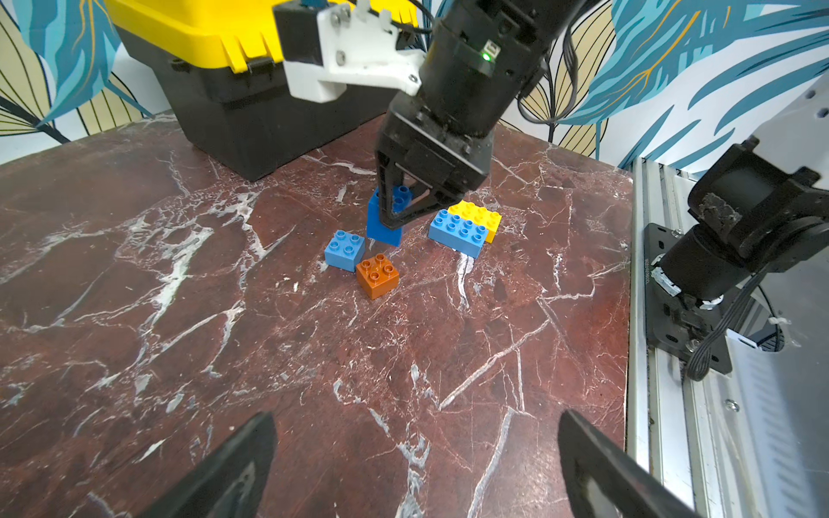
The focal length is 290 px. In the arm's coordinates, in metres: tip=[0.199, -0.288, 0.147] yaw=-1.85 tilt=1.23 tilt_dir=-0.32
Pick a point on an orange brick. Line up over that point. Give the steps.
Orange brick: at (378, 277)
Going straight down, the gripper lands at: (388, 488)
Error right in the picture ≈ -0.020 m
Error up in the picture ≈ 0.148 m
Picture right, in the arm's axes = (cos(yaw), sin(yaw)) = (cos(-1.85), sin(-1.85)) = (-0.276, -0.961)
Picture up, in the arm's axes = (-sin(yaw), cos(yaw)) = (0.961, -0.276)
Move = error right × picture right + error up × picture up = -0.020 × (-0.276, -0.961) + 0.148 × (0.961, -0.276) = (0.148, -0.022) m
Goal = tip + move = (0.199, -0.288) + (0.148, -0.022) = (0.347, -0.310) m
Distance to move = √(0.148² + (-0.022)²) = 0.150 m
Lined up to begin with (within 0.02 m)? 0.150 ≥ 0.02, so no
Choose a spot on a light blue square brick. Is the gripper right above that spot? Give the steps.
Light blue square brick: at (346, 247)
Going straight down, the gripper lands at: (388, 488)
Error right in the picture ≈ -0.055 m
Error up in the picture ≈ 0.183 m
Picture right, in the arm's axes = (cos(yaw), sin(yaw)) = (cos(-1.85), sin(-1.85)) = (-0.276, -0.961)
Picture up, in the arm's axes = (-sin(yaw), cos(yaw)) = (0.961, -0.276)
Move = error right × picture right + error up × picture up = -0.055 × (-0.276, -0.961) + 0.183 × (0.961, -0.276) = (0.191, 0.002) m
Goal = tip + move = (0.199, -0.288) + (0.191, 0.002) = (0.390, -0.286) m
Distance to move = √(0.191² + 0.002²) = 0.191 m
Lined up (within 0.02 m)? 0.191 ≥ 0.02, so no
